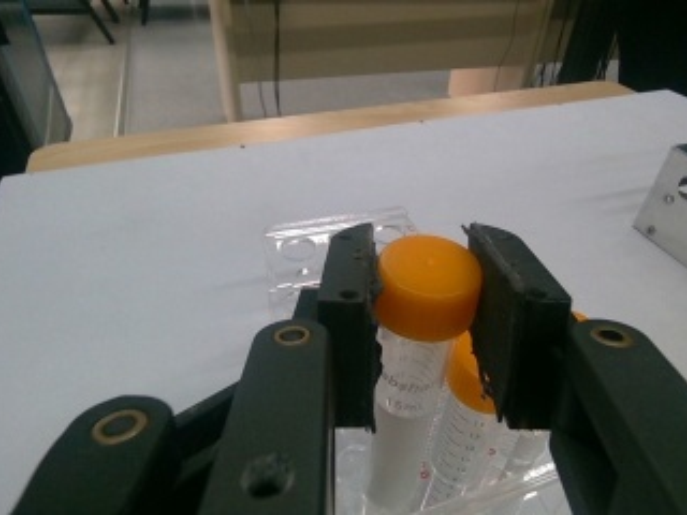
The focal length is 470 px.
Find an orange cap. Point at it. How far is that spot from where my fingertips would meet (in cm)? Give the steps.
Where the fingertips would meet: pixel (414, 265), depth ≈ 11.2 cm
Orange cap: pixel (428, 267), depth ≈ 9.9 cm
Ahead = object depth - fingertip depth = 9.9 - 11.2 = -1.3 cm
Right of the fingertips ≈ 0.2 cm
Down from the fingertips ≈ 0.0 cm
Total distance = √(ahead² + right² + down²) = √((-1.3)² + 0.2² + 0.0²) = 1.3 cm
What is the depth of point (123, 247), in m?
0.330
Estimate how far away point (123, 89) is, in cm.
235.7
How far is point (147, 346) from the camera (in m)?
0.266
